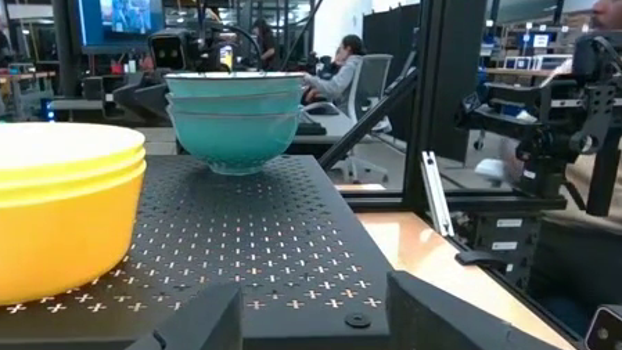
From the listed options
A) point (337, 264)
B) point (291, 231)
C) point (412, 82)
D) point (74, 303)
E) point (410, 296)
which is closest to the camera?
point (410, 296)

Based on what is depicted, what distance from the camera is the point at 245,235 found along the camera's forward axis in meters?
0.254

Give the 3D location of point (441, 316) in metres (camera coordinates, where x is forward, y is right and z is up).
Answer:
(0.080, 0.023, -0.025)

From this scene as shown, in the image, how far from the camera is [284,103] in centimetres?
34.7

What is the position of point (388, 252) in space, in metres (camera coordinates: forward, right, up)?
(0.634, 0.107, -0.109)

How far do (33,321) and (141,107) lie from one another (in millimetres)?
381

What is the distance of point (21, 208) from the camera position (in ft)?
0.498

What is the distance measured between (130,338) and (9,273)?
0.055 metres

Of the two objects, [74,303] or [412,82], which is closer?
[74,303]

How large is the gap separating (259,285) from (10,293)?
0.102 meters

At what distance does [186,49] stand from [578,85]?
47.2 cm

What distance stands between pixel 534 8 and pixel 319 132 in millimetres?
4282

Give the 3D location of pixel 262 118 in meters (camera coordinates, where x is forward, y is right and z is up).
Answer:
(0.343, -0.038, 0.043)

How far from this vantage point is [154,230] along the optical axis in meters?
0.258

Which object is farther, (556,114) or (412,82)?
(412,82)

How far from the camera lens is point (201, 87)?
0.332 metres

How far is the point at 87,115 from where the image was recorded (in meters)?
1.070

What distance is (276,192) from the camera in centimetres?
34.1

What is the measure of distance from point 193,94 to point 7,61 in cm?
545.8

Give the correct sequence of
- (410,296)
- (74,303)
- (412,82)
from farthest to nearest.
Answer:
(412,82) → (74,303) → (410,296)

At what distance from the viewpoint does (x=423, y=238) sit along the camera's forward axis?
695mm

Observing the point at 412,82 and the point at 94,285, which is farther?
the point at 412,82

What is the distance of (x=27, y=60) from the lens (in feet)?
15.710
